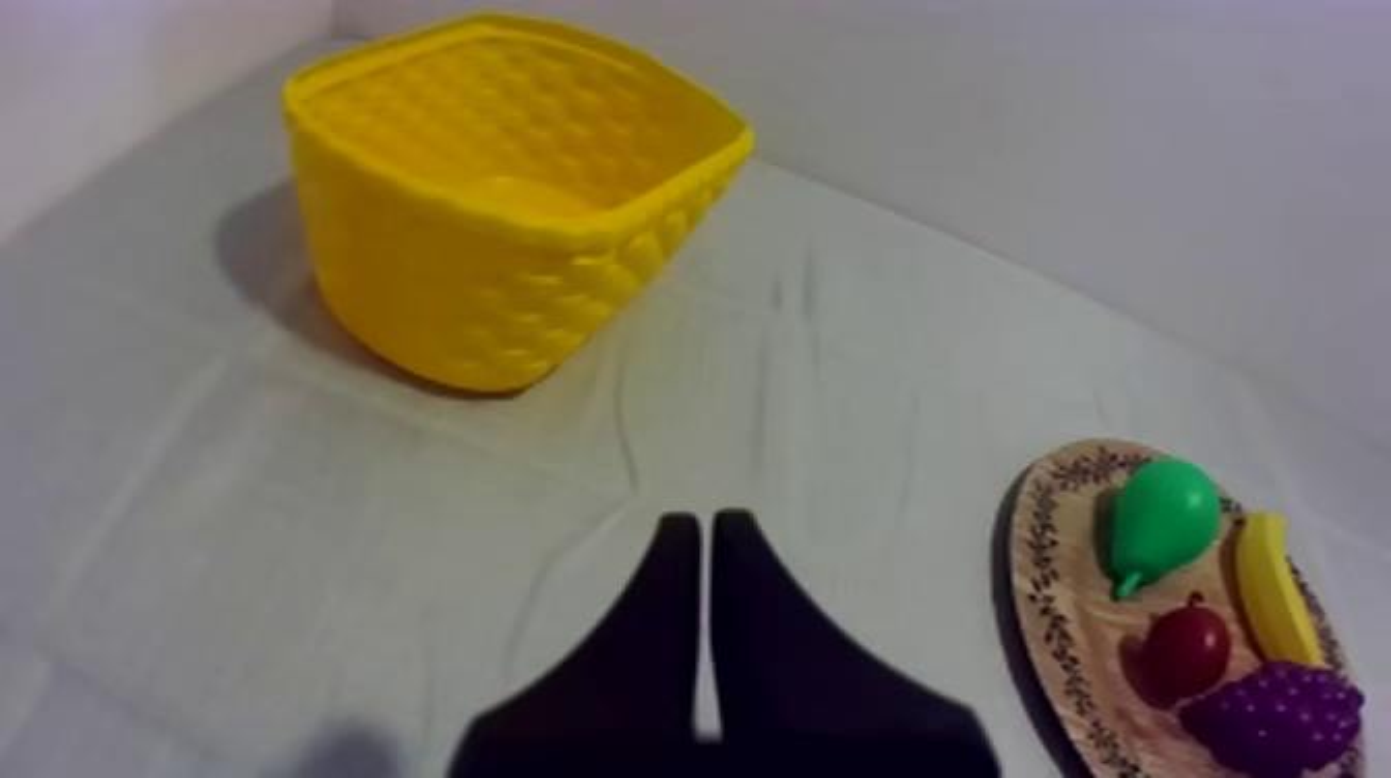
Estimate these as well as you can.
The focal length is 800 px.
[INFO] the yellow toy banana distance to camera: 0.406 m.
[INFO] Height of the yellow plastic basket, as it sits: 0.123 m.
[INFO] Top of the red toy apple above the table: 0.048 m.
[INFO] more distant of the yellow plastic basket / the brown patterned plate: The yellow plastic basket.
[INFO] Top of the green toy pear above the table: 0.066 m.
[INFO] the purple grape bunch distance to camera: 0.322 m.
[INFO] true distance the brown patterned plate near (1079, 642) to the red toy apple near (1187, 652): 0.064 m.
